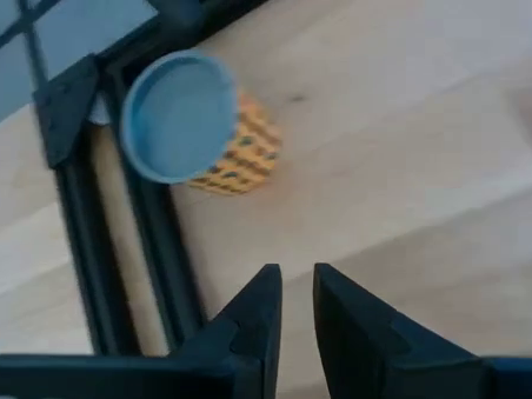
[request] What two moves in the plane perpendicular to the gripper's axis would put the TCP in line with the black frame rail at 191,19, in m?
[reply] Left: 0.050 m; up: 0.088 m.
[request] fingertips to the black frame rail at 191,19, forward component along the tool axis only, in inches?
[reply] 6.0 in.
